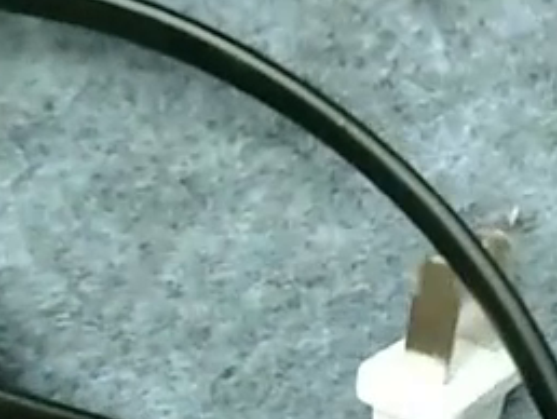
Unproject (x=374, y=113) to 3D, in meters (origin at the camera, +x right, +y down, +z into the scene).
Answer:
(0.012, -0.012, 0.128)

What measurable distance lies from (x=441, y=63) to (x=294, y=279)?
33mm

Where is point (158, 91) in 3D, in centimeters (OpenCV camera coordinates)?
(-1.4, -1.4, 12.2)

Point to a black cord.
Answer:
[249,76]

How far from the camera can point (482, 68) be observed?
4.89 inches

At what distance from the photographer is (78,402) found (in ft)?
0.436

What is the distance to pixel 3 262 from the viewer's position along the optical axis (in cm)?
12.8

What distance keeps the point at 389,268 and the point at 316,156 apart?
0.018m

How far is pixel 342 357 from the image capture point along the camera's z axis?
0.433ft

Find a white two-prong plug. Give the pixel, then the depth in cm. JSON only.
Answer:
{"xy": [439, 415], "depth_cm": 11.9}

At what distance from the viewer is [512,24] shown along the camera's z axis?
0.122 metres

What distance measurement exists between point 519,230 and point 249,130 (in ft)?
0.127

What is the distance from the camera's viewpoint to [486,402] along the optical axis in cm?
12.4

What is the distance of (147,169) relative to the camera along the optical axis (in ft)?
0.410

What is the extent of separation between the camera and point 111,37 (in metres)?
0.121
